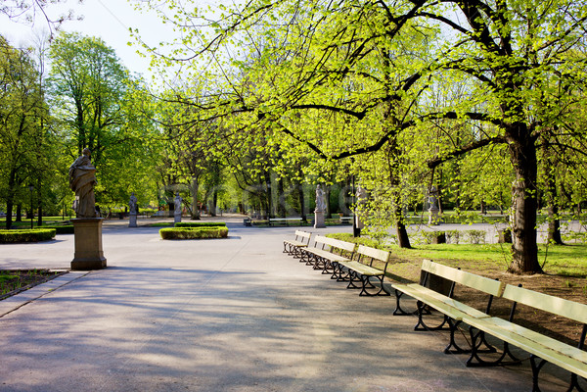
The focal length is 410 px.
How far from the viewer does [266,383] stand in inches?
141

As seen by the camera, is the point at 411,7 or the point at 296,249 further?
the point at 296,249

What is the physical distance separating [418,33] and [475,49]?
4.06 meters

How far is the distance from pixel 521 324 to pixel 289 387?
3.76 metres

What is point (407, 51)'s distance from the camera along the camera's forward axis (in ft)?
43.8

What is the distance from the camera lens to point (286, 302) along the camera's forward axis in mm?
6621

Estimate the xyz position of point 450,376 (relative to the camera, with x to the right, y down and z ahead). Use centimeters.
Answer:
(145, 167, 375)

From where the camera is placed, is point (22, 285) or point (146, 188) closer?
point (22, 285)

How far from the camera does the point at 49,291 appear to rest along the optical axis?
7.62 metres

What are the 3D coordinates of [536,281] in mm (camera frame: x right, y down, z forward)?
(4616, 1625, 7699)

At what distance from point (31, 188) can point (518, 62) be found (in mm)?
29356

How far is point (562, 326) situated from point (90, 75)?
35.9 metres

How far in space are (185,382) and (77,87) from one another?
35009 millimetres

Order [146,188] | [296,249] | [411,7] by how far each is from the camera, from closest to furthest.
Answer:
[411,7], [296,249], [146,188]

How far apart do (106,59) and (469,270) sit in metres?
34.0

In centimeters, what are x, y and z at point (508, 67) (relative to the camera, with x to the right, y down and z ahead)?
(348, -208, 656)

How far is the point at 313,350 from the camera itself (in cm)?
442

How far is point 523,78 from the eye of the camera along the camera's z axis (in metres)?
6.05

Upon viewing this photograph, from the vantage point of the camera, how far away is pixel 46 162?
2630cm

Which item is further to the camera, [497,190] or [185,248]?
[185,248]

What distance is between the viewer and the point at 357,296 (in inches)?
284

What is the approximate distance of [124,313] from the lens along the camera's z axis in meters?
6.01

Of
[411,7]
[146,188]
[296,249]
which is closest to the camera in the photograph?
[411,7]
